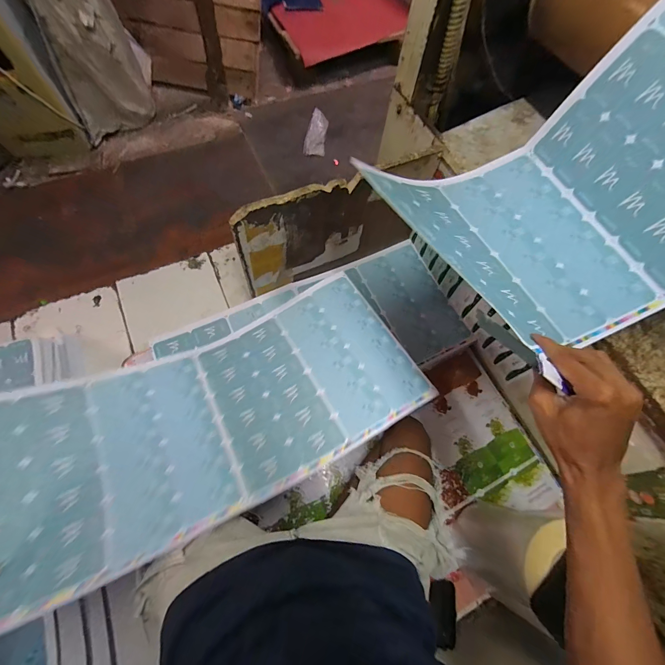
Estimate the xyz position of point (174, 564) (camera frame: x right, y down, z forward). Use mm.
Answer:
(-228, 335, 464)

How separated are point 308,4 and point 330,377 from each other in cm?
190.8

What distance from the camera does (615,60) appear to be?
488 millimetres

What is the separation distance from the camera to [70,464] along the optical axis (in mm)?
546

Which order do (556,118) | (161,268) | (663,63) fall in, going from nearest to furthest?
(663,63), (556,118), (161,268)

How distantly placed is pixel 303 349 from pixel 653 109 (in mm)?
683

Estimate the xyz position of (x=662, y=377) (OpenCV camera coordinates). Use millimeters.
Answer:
(557, 75, 543)

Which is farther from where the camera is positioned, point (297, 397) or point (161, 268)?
point (161, 268)

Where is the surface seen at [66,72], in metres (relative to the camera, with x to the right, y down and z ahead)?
(-0.874, -0.855, 1.059)

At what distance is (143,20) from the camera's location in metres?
1.329

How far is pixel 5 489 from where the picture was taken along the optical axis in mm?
500

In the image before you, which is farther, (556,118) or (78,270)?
(78,270)

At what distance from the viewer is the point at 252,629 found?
36.3cm

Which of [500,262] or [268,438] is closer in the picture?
[500,262]

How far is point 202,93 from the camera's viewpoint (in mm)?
1337

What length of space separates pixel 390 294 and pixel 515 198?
0.405 metres

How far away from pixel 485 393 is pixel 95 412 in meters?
0.899

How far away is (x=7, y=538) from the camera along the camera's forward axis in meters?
0.473

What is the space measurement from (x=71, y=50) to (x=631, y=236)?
1.578 m

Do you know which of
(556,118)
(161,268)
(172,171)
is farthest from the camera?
(172,171)

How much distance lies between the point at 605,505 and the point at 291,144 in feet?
4.711

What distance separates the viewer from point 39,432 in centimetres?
55.0

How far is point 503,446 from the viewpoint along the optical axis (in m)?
0.824
